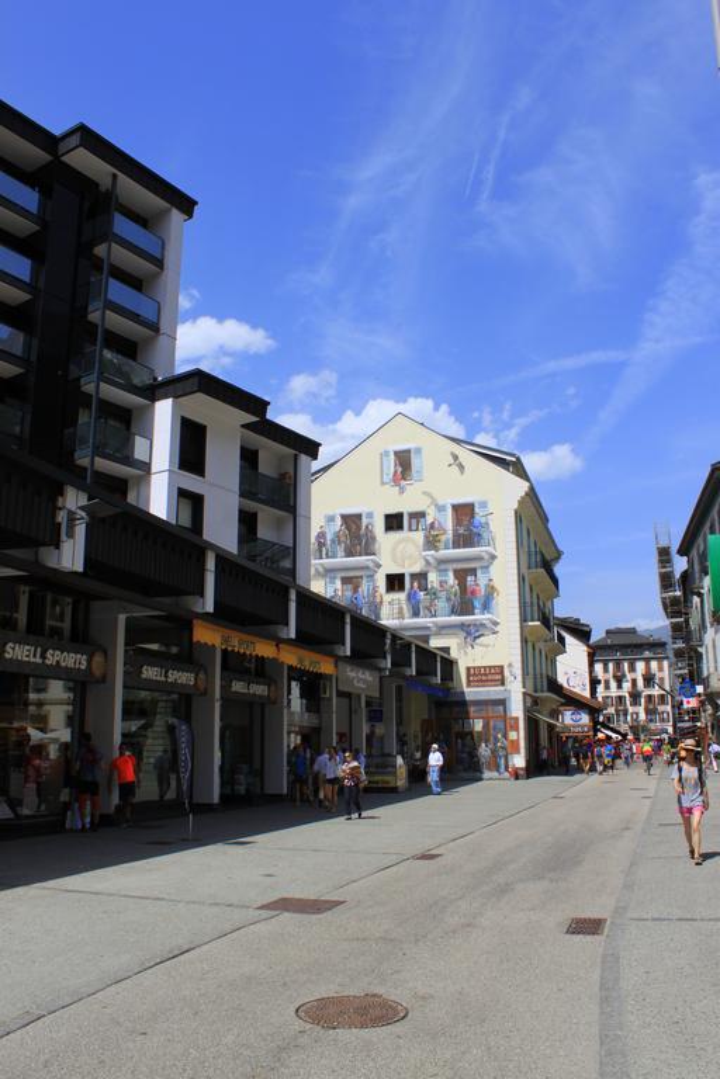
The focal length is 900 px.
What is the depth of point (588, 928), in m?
8.32
